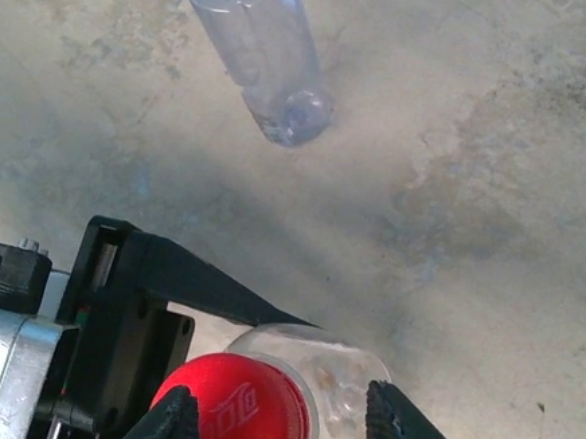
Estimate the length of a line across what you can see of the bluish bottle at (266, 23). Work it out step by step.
True size ≈ 5.3 cm
Edges: (210, 38), (305, 13)
Size in pixels = √((305 − 210)² + (38 − 13)²) = 98 px
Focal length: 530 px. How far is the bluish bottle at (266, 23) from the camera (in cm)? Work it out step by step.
Depth = focal length × true size ÷ size in pixels = 530 × 5.3 ÷ 98 = 28.7 cm
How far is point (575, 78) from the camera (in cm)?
35.4
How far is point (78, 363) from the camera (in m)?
0.18
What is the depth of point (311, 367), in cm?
15.8
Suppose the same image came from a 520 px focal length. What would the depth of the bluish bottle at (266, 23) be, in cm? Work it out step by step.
Depth = focal length × true size ÷ size in pixels = 520 × 5.3 ÷ 98 = 28.1 cm
